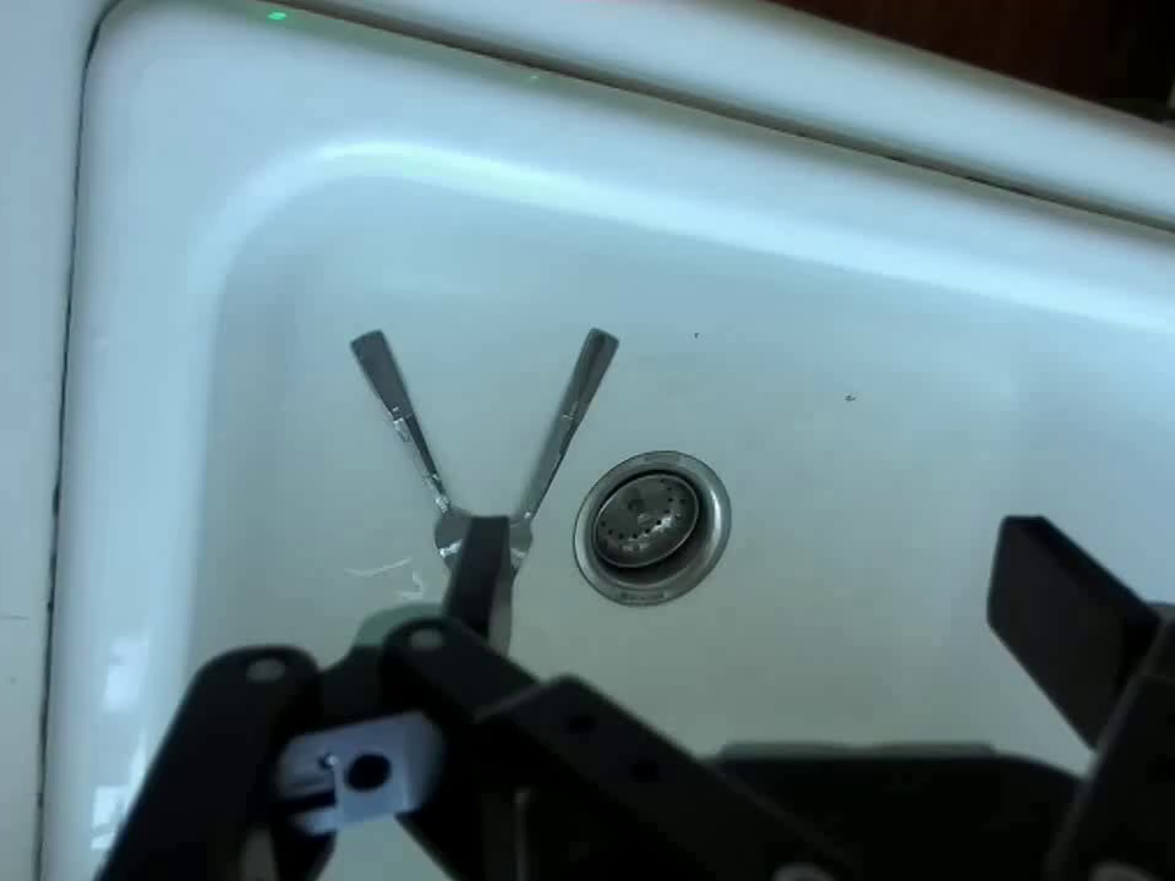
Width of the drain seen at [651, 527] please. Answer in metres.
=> 0.114 metres or so.
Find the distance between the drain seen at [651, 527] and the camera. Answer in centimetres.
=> Looks like 62.3 centimetres.
